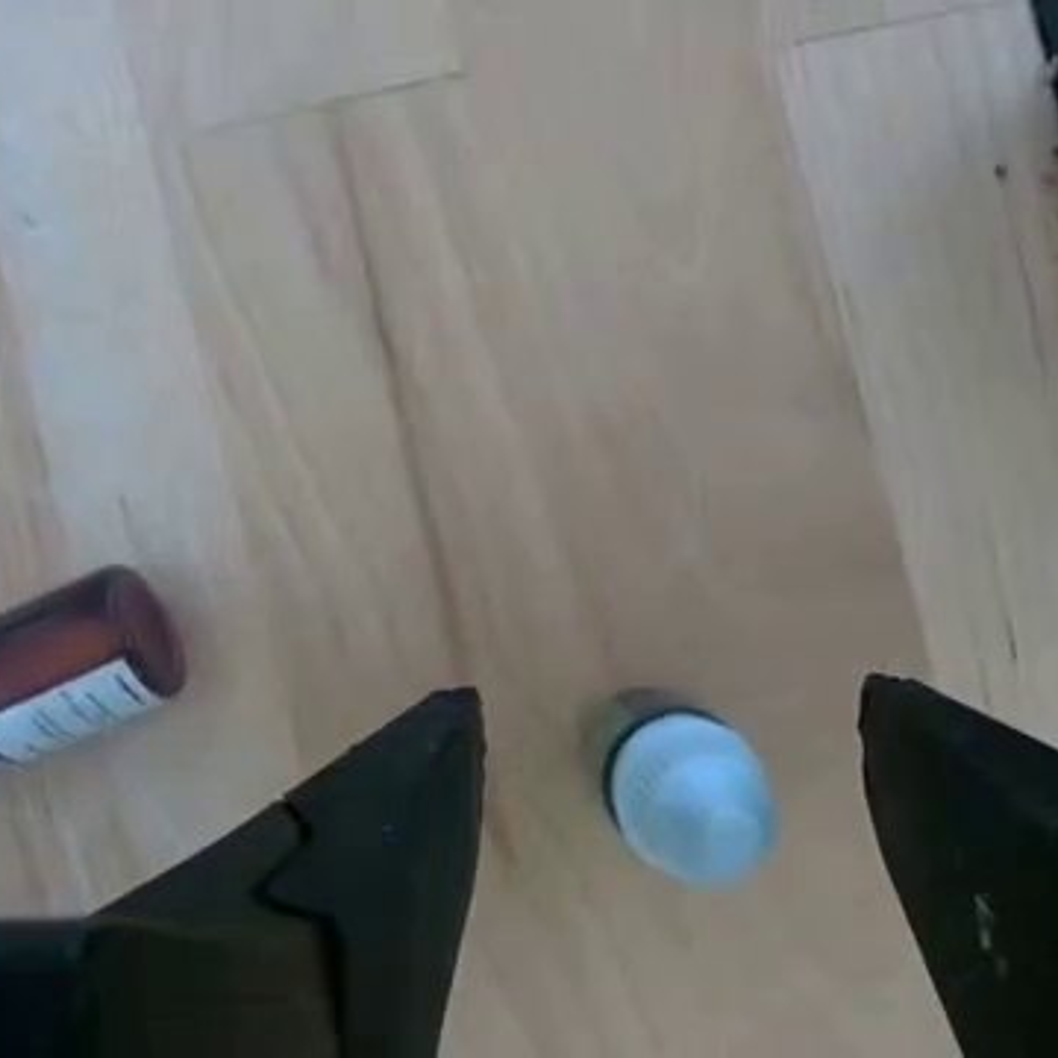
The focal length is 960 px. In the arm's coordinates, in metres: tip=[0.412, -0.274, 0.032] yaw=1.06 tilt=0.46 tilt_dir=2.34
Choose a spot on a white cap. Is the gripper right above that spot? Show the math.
White cap: at (692, 794)
Where the gripper would land: (665, 705)
Gap right in the picture ≈ 0.000 m
Gap up in the picture ≈ -0.008 m
Picture right, in the arm's axes = (cos(yaw), sin(yaw)) = (cos(1.06), sin(1.06)) = (0.489, 0.872)
Picture up, in the arm's axes = (-sin(yaw), cos(yaw)) = (-0.872, 0.489)
Move = gap right · picture right + gap up · picture up = 0.000 · (0.489, 0.872) + (-0.008) · (-0.872, 0.489) = (0.007, -0.004) m
Goal = tip + move = (0.412, -0.274) + (0.007, -0.004) = (0.419, -0.278) m
Distance to move = √(0.007² + (-0.004)²) = 0.008 m
Lined up (within 0.02 m)? 0.008 < 0.02, so yes
